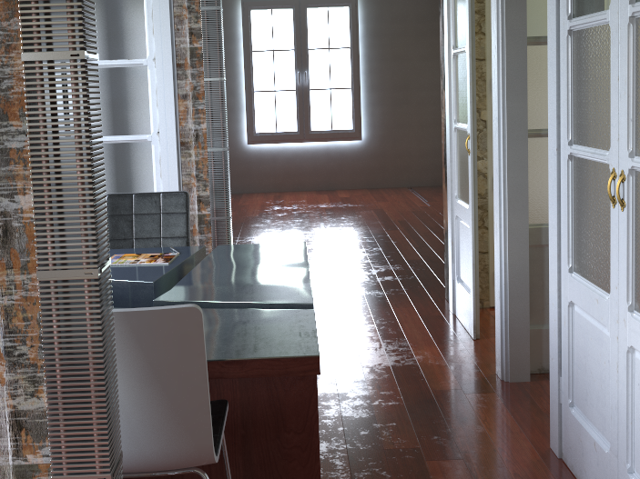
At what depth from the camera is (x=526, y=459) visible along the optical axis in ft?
10.2

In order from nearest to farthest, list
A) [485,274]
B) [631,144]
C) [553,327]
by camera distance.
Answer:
[631,144], [553,327], [485,274]

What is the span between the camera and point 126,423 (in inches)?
78.6

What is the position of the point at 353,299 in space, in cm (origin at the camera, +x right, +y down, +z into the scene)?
(22, 40, 545)

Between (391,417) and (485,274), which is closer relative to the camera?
(391,417)

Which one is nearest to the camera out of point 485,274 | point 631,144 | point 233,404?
point 631,144

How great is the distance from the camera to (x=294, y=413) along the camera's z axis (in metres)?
2.80

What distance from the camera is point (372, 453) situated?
3.21 meters

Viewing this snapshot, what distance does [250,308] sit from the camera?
9.55 ft

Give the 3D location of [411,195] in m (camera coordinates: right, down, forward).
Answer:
(1.17, -0.56, 10.37)

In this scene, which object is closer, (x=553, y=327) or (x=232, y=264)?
(x=553, y=327)

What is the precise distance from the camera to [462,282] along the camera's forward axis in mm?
4816

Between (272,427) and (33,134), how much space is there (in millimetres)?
1643

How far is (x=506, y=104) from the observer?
3.65 meters

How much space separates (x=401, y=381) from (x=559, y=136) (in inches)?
61.3

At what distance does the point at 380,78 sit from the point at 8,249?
987 centimetres

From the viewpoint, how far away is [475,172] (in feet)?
14.3

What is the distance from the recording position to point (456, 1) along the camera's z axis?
4.54 metres

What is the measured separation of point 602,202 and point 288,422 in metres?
1.27

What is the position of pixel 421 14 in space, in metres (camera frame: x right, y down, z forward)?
(1.40, -3.09, 10.86)

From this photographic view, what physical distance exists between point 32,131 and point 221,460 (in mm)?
1744

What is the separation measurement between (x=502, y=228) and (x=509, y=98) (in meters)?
0.60

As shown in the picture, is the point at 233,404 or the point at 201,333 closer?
the point at 201,333
